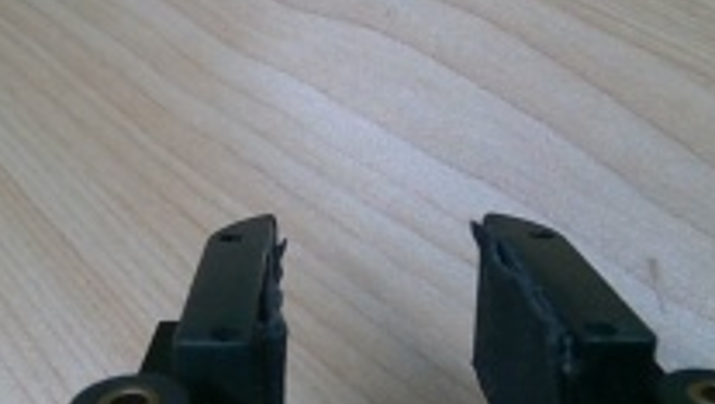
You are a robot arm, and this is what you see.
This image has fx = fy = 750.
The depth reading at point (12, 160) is 6 in.
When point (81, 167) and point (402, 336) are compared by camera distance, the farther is point (81, 167).
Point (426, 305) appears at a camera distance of 5 in.
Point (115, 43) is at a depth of 7 in.
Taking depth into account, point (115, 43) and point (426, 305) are 4 in apart.
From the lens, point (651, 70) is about 6 in away.
